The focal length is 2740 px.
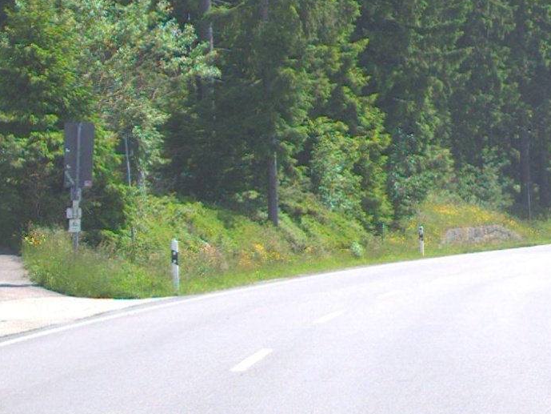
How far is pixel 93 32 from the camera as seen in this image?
60931mm

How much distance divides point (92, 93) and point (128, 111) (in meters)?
2.35

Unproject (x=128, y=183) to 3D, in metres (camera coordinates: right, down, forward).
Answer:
(-3.17, -0.50, 59.24)

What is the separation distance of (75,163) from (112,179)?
14.7 feet

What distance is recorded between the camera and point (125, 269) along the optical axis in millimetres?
53181

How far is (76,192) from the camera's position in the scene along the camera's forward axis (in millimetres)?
58692

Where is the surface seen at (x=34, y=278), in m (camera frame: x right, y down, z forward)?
(-4.67, 1.37, 53.31)

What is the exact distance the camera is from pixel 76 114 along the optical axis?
5878cm

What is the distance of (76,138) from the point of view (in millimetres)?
58411

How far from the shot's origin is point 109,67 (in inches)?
2390

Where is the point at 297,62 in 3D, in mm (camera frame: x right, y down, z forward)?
(650, -4152, 79119)

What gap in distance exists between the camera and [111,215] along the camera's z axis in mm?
59020

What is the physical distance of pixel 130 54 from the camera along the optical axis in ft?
198

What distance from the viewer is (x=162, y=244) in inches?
2425
